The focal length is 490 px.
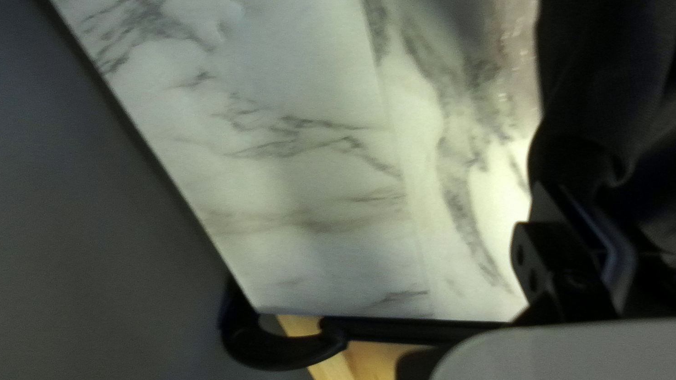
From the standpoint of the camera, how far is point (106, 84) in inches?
12.11

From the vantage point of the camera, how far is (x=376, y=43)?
0.777 ft

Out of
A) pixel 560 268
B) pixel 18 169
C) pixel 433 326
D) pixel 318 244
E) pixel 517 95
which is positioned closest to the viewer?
pixel 560 268

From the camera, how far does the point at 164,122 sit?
30.1 centimetres

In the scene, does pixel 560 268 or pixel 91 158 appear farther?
pixel 91 158

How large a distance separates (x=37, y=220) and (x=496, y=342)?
0.275 m

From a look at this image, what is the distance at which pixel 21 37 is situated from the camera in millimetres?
271

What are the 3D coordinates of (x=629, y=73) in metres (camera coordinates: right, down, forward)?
(0.088, -0.035, 0.148)

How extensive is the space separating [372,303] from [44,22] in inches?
11.11

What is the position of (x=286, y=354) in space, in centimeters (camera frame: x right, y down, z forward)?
(-4.4, 14.0, 41.3)

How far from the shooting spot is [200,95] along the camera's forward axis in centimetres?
28.2

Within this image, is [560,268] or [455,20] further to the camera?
[455,20]

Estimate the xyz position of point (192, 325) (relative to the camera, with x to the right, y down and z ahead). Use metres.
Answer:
(-0.118, 0.110, 0.402)

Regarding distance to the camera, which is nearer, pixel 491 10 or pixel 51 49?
pixel 491 10

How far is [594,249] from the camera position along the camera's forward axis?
113mm

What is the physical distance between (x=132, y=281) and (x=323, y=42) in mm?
212

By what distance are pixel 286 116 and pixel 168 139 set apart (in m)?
0.083

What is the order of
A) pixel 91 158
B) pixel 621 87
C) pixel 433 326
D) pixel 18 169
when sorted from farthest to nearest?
pixel 433 326
pixel 91 158
pixel 18 169
pixel 621 87

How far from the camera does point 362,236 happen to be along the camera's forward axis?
0.337 m

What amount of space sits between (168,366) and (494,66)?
1.016 ft

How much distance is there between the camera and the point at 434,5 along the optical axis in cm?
21.8

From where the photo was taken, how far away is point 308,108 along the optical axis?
27.2 centimetres

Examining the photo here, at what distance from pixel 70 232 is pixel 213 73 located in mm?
127
